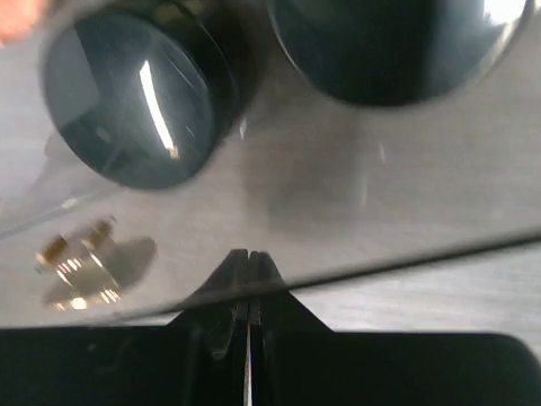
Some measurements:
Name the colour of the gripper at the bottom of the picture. Black
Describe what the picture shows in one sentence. A black gripper at the bottom edge points toward a grey surface holding two dark, shiny round containers and a small clear item with gold-coloured parts, with a blurry dark cable or rod crossing the view.
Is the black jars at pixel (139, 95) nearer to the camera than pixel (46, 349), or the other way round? Pixel (46, 349).
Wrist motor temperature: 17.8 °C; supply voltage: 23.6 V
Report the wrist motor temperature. 17.8 °C
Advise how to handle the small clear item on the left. Grip it gently; it may be fragile
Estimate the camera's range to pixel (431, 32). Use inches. 3.0 inches.
